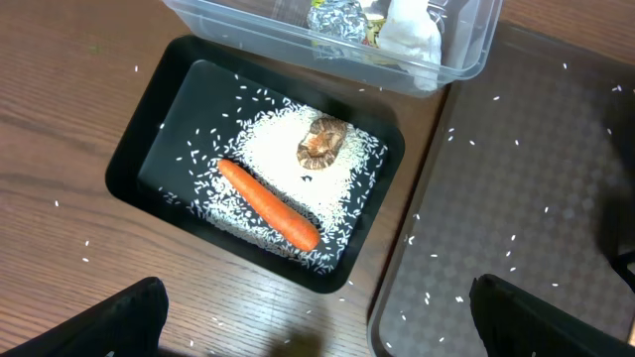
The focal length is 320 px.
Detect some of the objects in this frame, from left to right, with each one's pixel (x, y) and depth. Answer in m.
black rectangular tray: [123, 172], 0.352 m
clear plastic container: [278, 30], 0.282 m
orange carrot: [296, 228], 0.336 m
brown mushroom: [318, 150], 0.351 m
dark gray mat: [527, 173], 0.363 m

